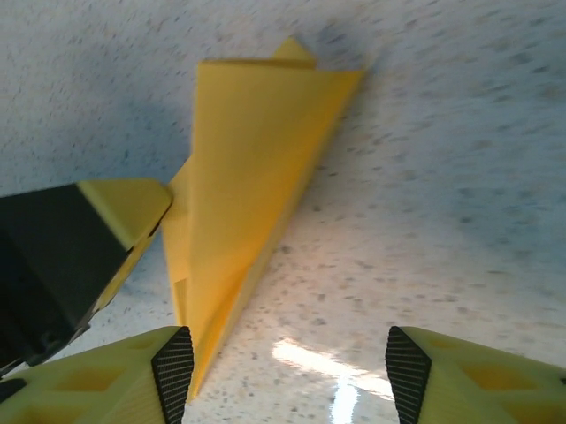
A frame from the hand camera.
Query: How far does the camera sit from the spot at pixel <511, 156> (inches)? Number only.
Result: 5.0
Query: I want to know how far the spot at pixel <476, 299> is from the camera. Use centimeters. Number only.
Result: 13.3
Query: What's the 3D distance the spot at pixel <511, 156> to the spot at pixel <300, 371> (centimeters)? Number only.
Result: 13.2
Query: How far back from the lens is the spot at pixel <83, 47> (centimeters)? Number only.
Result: 25.8
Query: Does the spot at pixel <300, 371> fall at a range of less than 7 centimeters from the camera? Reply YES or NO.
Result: NO
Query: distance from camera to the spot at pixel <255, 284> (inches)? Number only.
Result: 7.2
